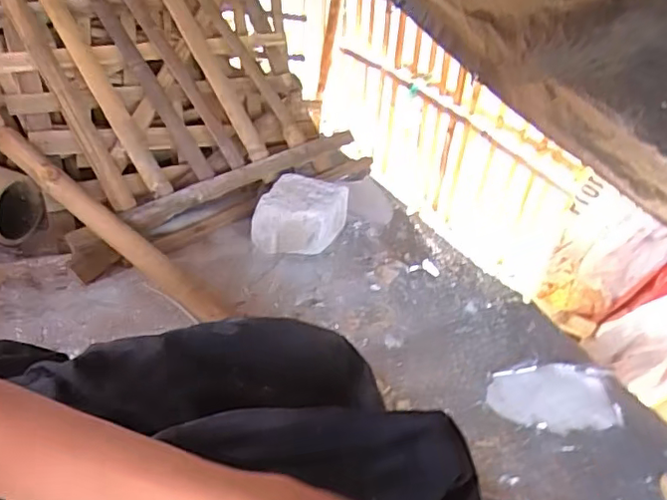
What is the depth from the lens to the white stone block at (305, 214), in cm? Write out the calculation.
Edge pixels: (252, 216), (347, 216)
True span parallel to the image plane ≈ 15.1 cm
Apparent span = 347 - 252 = 95 px
Focal length ≈ 580 px
Distance = focal length * true span / apparent span = 580 * 15.1 / 95 = 92.2 cm
